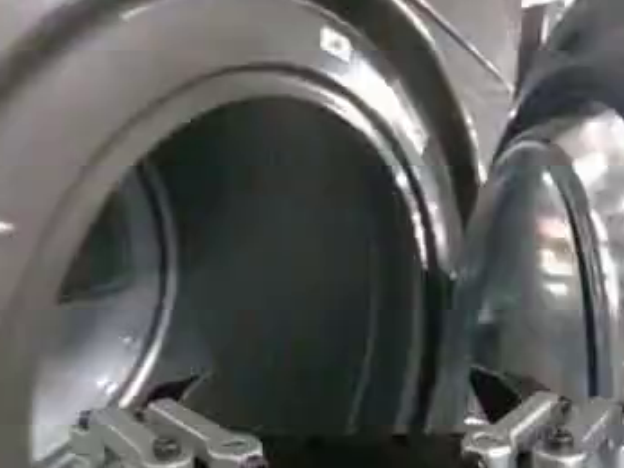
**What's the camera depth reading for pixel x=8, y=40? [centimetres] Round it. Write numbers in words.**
twenty-six centimetres

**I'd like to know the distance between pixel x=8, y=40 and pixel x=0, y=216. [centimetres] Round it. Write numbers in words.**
eight centimetres

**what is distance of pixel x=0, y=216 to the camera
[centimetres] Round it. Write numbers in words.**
twenty-seven centimetres

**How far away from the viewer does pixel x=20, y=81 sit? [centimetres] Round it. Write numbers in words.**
twenty-seven centimetres

